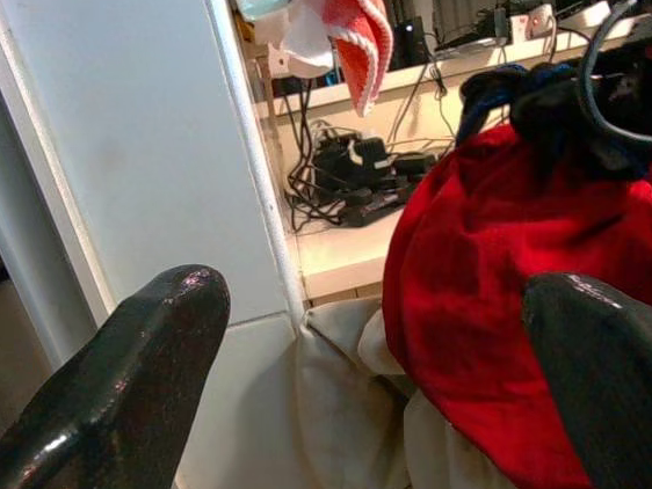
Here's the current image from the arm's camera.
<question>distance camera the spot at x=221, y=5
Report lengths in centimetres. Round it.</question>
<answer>About 32 centimetres</answer>
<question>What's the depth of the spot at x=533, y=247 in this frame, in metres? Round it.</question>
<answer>About 0.28 metres</answer>
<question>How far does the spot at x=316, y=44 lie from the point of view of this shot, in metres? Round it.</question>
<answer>About 0.45 metres</answer>
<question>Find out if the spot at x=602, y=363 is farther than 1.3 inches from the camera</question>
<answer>Yes</answer>
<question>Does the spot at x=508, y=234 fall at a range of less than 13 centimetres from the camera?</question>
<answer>No</answer>
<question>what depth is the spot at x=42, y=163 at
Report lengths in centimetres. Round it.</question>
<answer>About 33 centimetres</answer>
